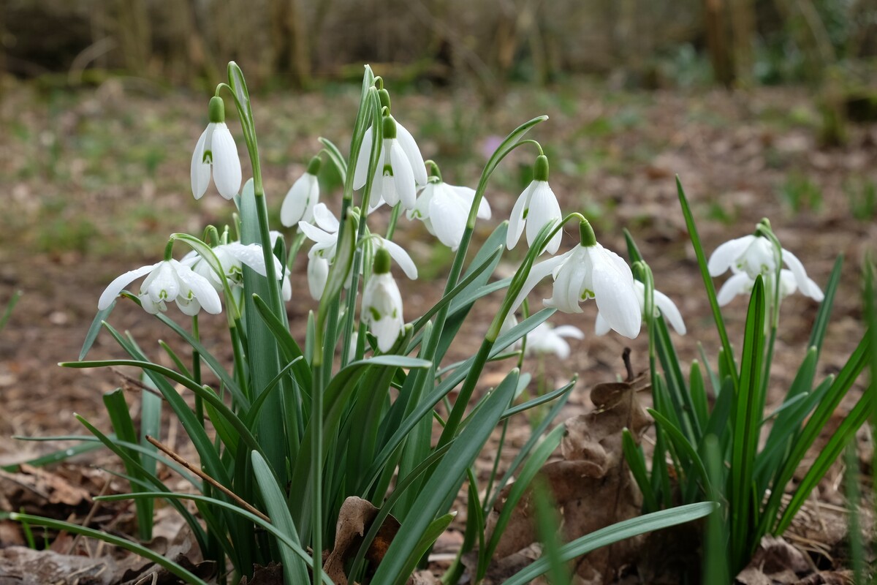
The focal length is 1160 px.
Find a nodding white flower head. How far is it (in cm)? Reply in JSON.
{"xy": [590, 284], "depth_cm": 44.4}
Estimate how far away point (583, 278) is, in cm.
44.4
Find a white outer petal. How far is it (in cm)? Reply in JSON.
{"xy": [617, 297], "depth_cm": 44.0}
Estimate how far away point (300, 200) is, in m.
0.520
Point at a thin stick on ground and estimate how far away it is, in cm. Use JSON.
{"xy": [206, 477], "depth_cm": 46.0}
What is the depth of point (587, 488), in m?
0.558
